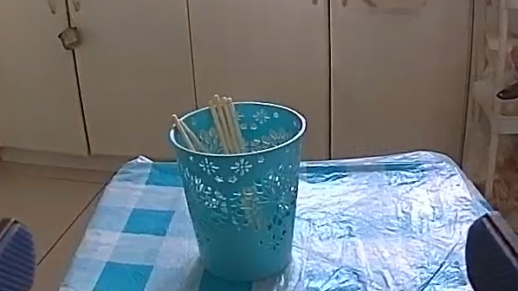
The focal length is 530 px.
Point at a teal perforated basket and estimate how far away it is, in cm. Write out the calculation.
Location: (239, 197)
Edge pixels: (188, 206), (298, 178)
Size in the image = √((298 − 188)² + (206 − 178)²) = 114 px
Real size ≈ 11.1 cm
Depth = focal length × real size / size in the image = 530 × 11.1 / 114 = 51.6 cm
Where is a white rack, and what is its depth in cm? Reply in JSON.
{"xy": [494, 36], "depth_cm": 111.5}
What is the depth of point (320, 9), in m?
1.328
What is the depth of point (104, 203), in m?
0.673
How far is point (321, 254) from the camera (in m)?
0.564
